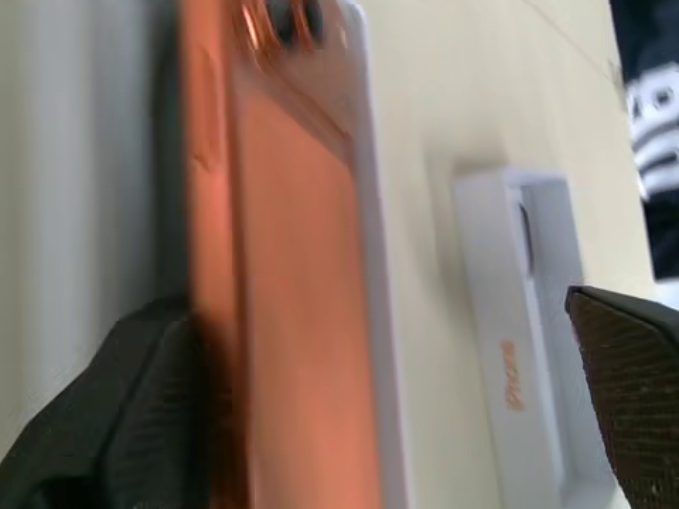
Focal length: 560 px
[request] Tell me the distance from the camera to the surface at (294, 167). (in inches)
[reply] 4.4
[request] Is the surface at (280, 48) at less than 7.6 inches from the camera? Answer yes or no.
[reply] Yes
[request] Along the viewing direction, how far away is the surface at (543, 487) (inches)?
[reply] 10.1
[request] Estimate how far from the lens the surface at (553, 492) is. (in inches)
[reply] 10.1
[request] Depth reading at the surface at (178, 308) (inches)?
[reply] 3.3
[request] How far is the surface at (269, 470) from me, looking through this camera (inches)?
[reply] 3.4
